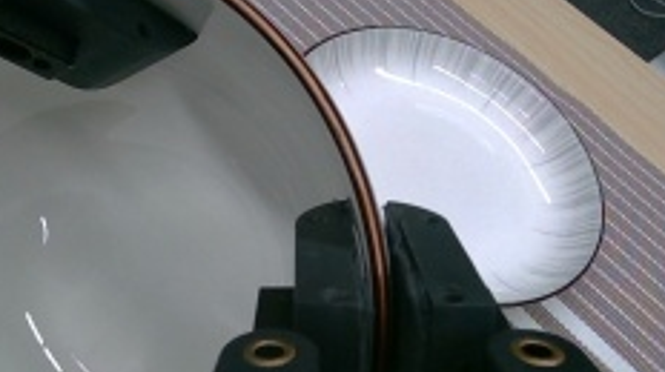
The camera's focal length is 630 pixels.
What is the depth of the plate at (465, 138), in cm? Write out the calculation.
True size ≈ 18.0 cm
Opposite edges: (334, 37), (592, 256)
Apparent size = √((592 − 334)² + (256 − 37)²) = 338 px
Depth = focal length × true size / apparent size = 630 × 18.0 / 338 = 33.6 cm
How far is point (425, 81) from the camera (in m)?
0.380
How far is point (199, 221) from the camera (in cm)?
12.5
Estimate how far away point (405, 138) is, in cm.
35.6
